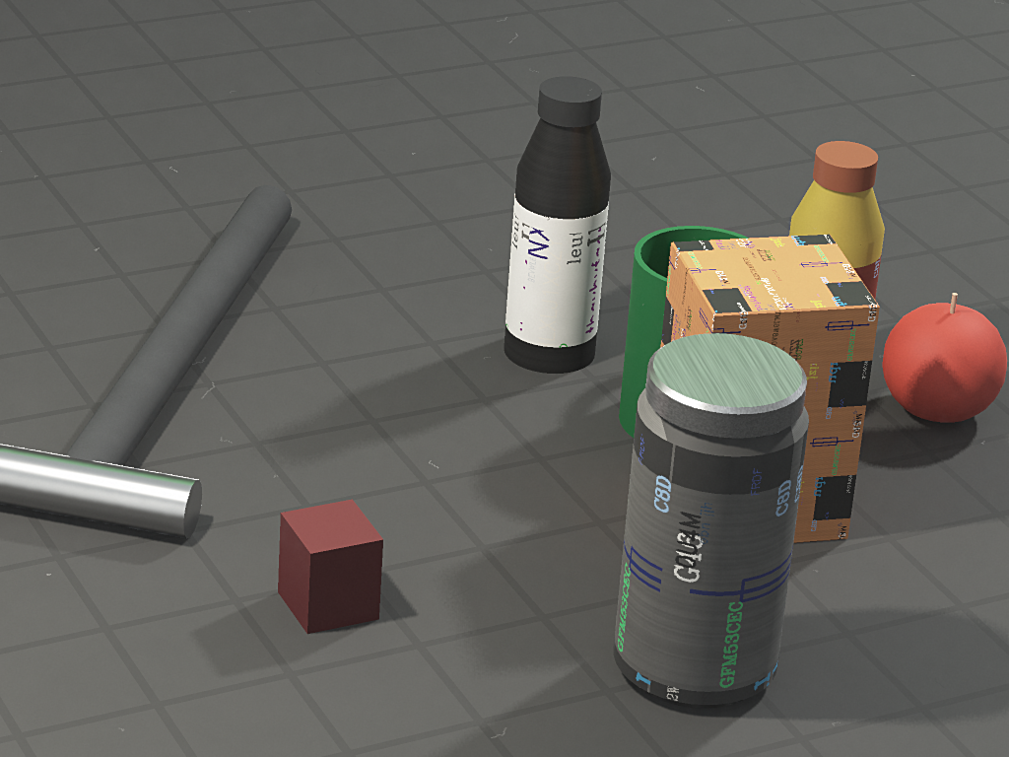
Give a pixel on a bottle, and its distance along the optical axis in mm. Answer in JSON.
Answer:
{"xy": [559, 233], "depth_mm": 1561}

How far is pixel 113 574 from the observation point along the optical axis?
1.419 metres

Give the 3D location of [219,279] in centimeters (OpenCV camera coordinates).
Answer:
(-14.2, -4.9, 161.2)

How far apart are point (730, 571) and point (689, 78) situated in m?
0.654

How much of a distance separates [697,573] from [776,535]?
3.6cm

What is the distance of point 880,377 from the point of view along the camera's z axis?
161.8cm

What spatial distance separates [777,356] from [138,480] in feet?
0.992

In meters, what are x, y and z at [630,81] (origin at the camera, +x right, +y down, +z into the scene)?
(0.074, -0.175, 1.912)

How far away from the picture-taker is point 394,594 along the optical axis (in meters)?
1.419

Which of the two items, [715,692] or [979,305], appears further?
[979,305]

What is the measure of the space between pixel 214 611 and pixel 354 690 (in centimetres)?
8.2

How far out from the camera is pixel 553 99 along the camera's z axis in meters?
1.538

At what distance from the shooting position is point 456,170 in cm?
179.3

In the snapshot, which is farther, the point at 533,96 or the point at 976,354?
the point at 533,96

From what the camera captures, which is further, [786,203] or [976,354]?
[786,203]

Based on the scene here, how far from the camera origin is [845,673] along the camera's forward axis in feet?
4.556

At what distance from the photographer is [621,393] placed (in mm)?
1559

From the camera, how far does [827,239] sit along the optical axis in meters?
1.475
